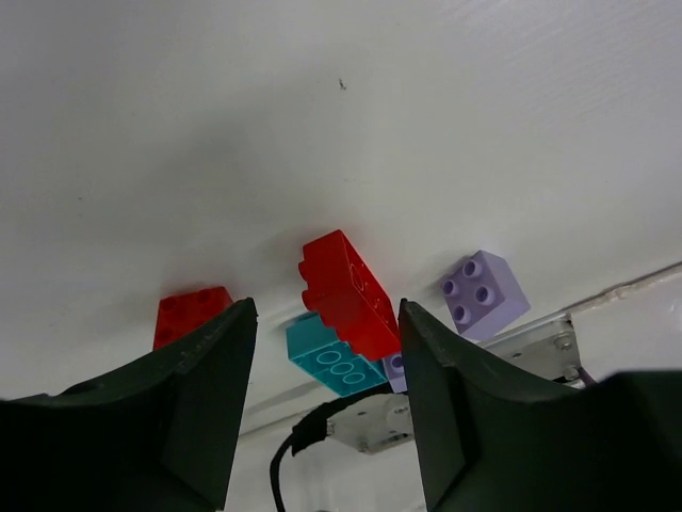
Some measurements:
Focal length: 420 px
Q1. i want the red lego at (346,296) where the teal lego at (325,357) is. how far left/right, up/down and forward/back in camera terms? Answer in mm.
A1. 11 millimetres left, 37 millimetres down and 49 millimetres forward

Q2. Given the red lego at (346,296), is the pale purple lego at (484,296) left or right of it in the image?
A2. right

Q3. From what you can see, is the pale purple lego at (484,296) too wide to fit between fingers opened to 20 millimetres? (Y/N)
A3. Y

